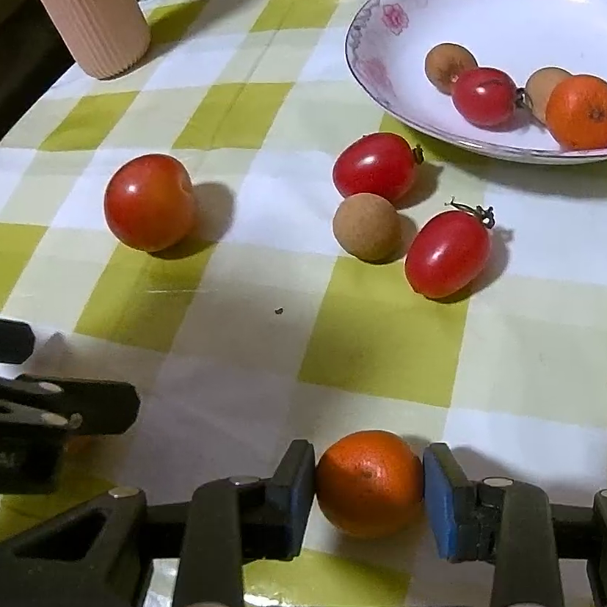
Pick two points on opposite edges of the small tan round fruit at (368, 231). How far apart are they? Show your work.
Physical span: about 2.6 cm
Endpoints: (356, 258), (385, 199)
Apparent span = sqrt((385 - 356)^2 + (258 - 199)^2) = 66 px
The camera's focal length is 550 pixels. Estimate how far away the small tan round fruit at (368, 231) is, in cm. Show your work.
Depth = focal length * physical span / apparent span = 550 * 2.6 / 66 = 21.7 cm
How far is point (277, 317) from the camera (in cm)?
21.3
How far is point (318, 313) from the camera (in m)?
0.21
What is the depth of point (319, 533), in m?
0.17
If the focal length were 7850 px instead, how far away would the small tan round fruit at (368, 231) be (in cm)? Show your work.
Depth = focal length * physical span / apparent span = 7850 * 2.6 / 66 = 309.2 cm
